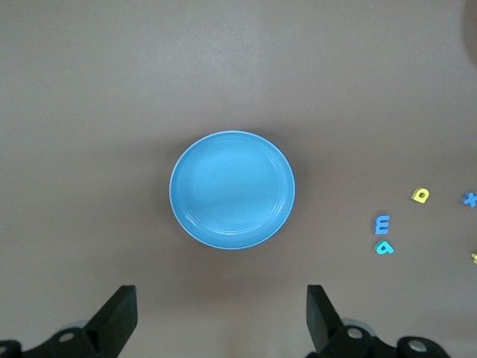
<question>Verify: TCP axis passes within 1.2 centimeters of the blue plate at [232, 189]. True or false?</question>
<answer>False.</answer>
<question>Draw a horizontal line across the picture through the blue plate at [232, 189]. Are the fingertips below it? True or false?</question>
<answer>True.</answer>
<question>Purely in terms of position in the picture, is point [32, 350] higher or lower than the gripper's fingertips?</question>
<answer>Lower.</answer>
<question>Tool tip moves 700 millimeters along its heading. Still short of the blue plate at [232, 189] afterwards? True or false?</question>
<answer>False.</answer>
